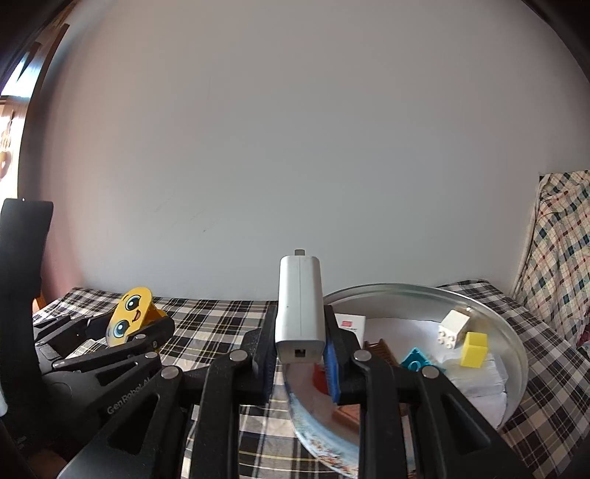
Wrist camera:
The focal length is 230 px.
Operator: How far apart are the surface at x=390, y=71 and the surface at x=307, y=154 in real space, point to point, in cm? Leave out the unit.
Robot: 24.7
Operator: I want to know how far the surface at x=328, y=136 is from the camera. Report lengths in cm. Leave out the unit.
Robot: 35.3
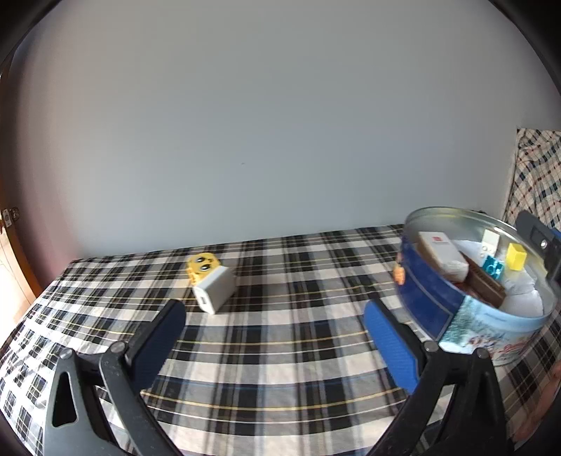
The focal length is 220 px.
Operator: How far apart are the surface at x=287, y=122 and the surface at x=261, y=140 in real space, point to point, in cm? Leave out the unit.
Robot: 5.3
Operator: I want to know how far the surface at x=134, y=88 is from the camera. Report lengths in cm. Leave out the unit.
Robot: 26.7
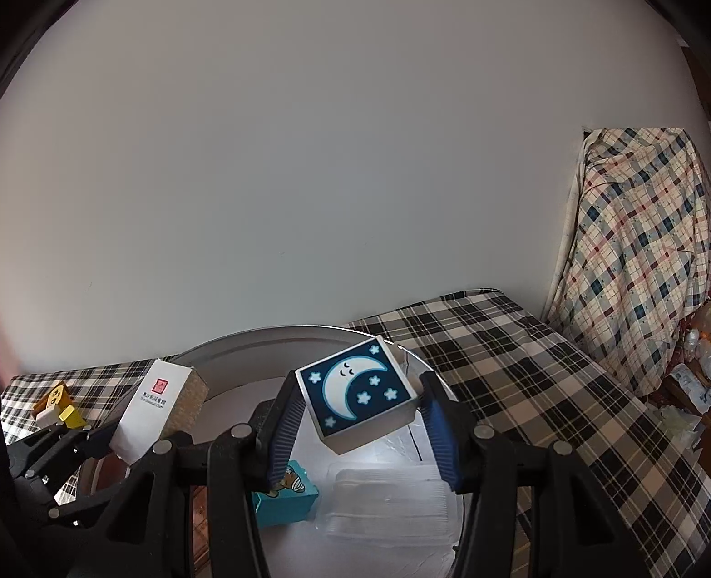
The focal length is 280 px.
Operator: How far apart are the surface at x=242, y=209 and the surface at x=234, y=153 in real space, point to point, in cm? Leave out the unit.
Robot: 7.1
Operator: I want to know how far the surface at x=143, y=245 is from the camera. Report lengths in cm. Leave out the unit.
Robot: 29.0
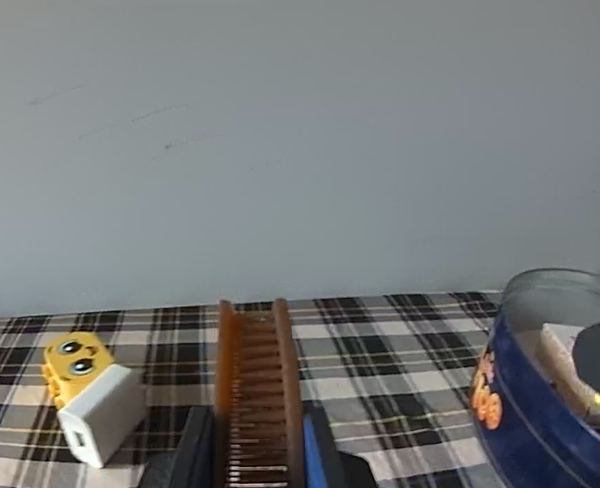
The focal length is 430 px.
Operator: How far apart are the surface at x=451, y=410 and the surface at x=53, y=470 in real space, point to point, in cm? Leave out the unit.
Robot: 24.2
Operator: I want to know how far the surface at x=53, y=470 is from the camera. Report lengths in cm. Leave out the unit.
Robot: 17.4
